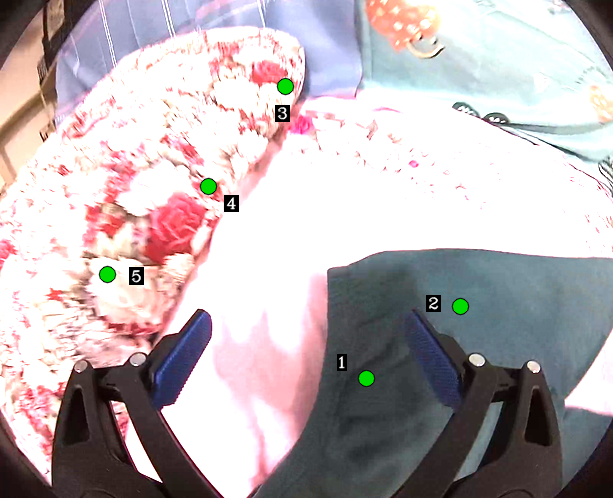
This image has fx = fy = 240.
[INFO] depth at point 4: 223 millimeters
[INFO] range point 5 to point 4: 134 millimeters
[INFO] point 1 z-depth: 146 millimeters
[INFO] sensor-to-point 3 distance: 322 millimeters
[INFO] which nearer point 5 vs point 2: point 5
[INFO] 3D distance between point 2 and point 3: 385 millimeters
